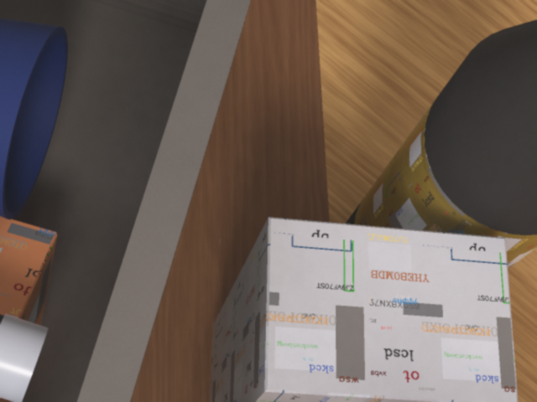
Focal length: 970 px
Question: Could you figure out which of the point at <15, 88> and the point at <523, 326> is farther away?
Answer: The point at <523, 326>

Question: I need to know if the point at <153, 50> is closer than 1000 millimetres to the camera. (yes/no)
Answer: Yes

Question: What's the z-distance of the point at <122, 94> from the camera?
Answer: 546 millimetres

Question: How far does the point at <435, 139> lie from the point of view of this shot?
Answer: 387 millimetres

